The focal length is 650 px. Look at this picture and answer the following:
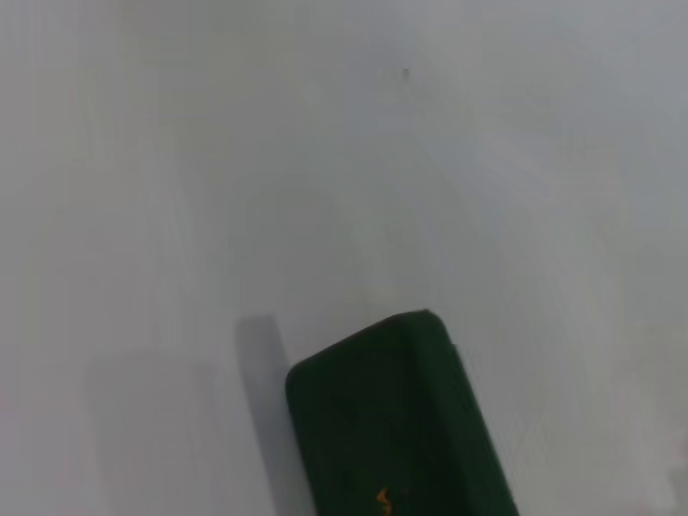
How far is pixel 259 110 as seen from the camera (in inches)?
11.58

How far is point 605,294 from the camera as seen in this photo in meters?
0.341

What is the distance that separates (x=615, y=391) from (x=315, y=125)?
0.628 feet

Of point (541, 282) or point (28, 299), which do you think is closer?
point (28, 299)

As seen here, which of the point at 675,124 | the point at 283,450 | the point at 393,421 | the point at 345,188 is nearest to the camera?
the point at 393,421

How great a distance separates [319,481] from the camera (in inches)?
8.69

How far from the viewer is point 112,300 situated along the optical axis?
0.234m

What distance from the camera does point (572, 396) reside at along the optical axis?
0.305 m

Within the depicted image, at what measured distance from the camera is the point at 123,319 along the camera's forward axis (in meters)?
0.233

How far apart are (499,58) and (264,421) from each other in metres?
0.255

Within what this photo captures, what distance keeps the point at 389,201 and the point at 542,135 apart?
0.119m

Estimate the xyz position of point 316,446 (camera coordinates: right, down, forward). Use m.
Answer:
(-0.007, 0.063, 0.222)

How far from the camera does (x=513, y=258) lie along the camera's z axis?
323mm

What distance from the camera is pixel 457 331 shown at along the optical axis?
0.957 ft

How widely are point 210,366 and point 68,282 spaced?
0.058m

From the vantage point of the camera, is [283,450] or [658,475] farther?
[658,475]

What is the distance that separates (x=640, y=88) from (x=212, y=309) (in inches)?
12.94

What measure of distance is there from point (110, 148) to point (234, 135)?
0.053 meters

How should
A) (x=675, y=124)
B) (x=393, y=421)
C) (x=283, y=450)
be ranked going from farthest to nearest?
(x=675, y=124)
(x=283, y=450)
(x=393, y=421)

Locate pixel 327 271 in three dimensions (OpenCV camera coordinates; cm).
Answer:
(-0.4, 0.4, 27.6)

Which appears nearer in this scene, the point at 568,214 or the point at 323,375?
the point at 323,375

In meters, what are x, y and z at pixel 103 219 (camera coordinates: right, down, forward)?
(-0.087, -0.015, 0.245)

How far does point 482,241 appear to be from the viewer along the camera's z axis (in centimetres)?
31.9
